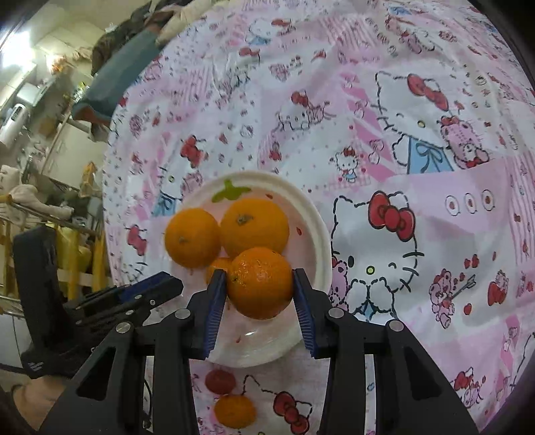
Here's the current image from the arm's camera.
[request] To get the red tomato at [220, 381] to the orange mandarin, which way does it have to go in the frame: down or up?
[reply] up
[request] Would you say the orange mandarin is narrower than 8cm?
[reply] yes
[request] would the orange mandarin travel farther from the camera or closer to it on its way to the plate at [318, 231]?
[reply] farther
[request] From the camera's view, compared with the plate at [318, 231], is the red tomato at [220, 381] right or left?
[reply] left
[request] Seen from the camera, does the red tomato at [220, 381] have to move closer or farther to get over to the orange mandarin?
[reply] closer
